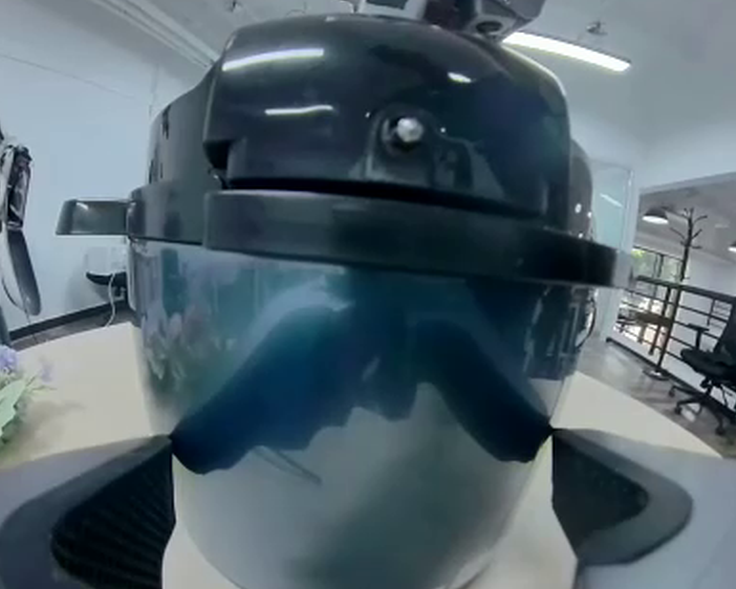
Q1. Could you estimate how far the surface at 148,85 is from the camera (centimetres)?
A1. The surface at 148,85 sits about 231.1 centimetres away.

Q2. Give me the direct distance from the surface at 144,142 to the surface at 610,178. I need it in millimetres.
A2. Straight line: 5765 millimetres.

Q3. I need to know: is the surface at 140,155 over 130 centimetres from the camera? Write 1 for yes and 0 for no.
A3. 1

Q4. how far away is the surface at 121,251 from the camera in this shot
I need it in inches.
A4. Approximately 82.0 inches.

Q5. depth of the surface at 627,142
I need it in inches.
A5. Estimated at 112.9 inches.

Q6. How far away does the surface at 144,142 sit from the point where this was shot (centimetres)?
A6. Roughly 251.5 centimetres.

